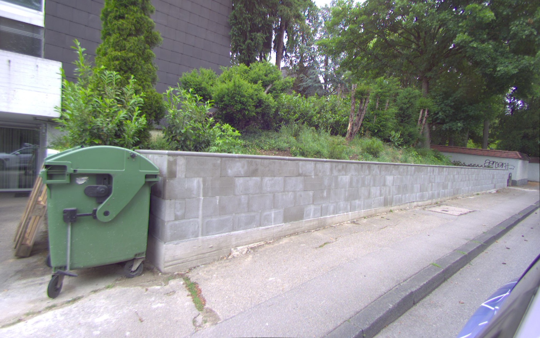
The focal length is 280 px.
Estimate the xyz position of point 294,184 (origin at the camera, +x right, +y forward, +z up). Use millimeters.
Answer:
(471, 4724, -297)

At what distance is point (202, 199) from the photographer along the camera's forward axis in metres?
3.63

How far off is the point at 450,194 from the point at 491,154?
13.3 m

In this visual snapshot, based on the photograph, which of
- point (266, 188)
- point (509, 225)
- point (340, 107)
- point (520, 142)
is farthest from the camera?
point (520, 142)

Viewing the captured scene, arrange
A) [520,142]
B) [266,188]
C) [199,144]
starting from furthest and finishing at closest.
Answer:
[520,142] → [199,144] → [266,188]

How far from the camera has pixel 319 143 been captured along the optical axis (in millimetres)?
8657

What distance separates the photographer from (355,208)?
5.98 meters

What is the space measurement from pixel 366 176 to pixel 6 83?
8.36 m

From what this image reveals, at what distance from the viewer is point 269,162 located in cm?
435

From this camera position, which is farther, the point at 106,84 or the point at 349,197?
the point at 349,197

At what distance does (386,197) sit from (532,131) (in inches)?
763

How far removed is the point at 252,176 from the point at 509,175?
772 inches

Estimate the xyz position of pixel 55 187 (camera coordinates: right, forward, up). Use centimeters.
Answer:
(-199, 263, -19)

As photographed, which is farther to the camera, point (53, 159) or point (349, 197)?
point (349, 197)

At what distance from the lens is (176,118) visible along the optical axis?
16.5 feet

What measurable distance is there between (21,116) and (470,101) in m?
20.5

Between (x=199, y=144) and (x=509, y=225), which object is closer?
(x=199, y=144)

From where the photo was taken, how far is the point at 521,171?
61.2 ft

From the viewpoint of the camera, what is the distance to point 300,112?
34.5 feet

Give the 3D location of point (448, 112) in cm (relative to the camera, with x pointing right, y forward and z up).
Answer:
(1088, 1666, 307)

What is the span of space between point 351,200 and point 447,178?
235 inches

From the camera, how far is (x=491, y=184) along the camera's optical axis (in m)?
14.1

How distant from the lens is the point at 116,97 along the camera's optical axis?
4.71 m
